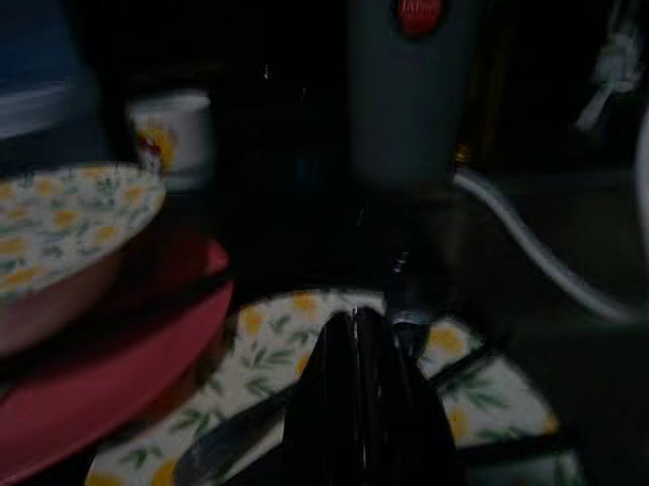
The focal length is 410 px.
For my lab report, what is the width of the cup located at (x=172, y=126), in mm?
=> about 76 mm
whats closer to the camera the cup located at (x=172, y=126) or the plate located at (x=66, y=217)
=> the plate
